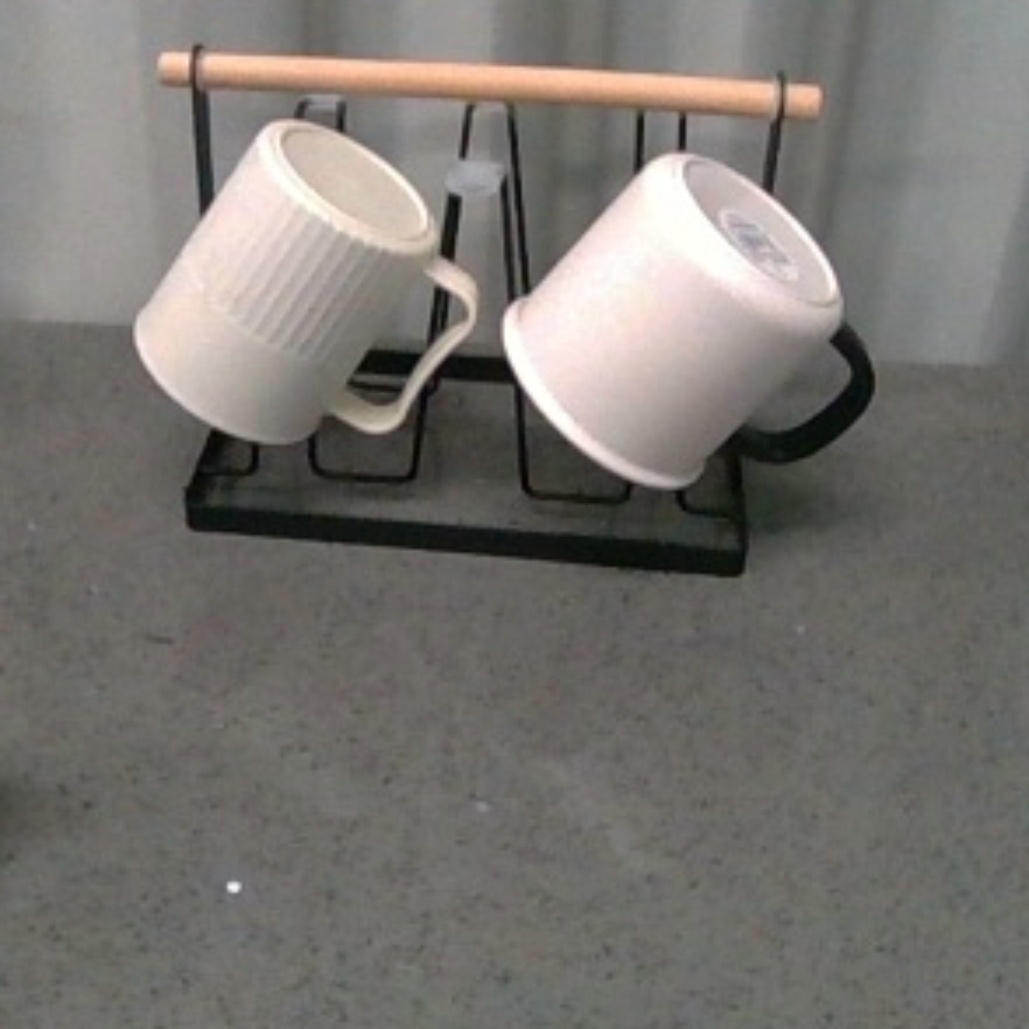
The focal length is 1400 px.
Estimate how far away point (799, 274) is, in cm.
47.5
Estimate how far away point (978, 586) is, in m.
0.537
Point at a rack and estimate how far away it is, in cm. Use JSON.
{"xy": [481, 481], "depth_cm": 59.2}
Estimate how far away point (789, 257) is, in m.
0.481
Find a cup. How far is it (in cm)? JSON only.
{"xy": [302, 264], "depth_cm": 48.3}
